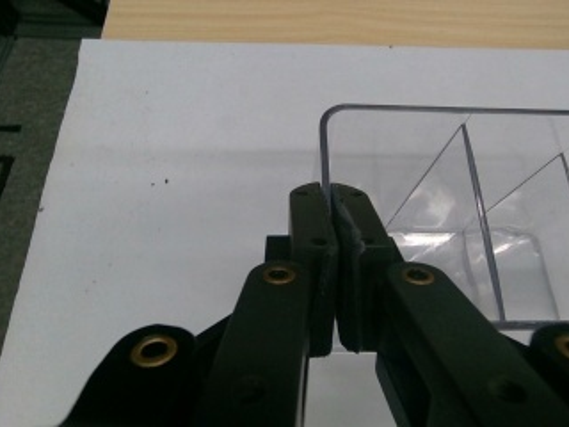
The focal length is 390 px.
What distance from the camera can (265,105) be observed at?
0.236 m

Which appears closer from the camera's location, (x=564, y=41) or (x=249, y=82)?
(x=249, y=82)

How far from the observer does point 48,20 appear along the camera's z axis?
1.124m

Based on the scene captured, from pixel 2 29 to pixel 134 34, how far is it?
44.88 inches

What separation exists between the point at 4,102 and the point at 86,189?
1.070m

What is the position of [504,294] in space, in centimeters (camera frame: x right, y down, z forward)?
(11.2, 4.1, 19.1)

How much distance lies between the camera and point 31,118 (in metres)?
1.011

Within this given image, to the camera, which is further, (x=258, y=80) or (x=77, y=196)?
(x=258, y=80)

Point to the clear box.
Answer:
(473,221)

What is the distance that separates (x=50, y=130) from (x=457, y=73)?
1.034 m

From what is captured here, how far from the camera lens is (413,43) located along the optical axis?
0.283 m

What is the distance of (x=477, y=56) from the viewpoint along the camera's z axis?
25.2 centimetres

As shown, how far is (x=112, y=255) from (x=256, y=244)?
73 mm

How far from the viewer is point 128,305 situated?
0.190 m

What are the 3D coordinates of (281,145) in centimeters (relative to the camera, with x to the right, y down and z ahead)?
(-0.1, -4.0, 22.5)

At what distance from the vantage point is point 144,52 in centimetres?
25.2

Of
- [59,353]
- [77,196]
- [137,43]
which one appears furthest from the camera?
[137,43]

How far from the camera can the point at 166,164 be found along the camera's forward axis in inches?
8.66
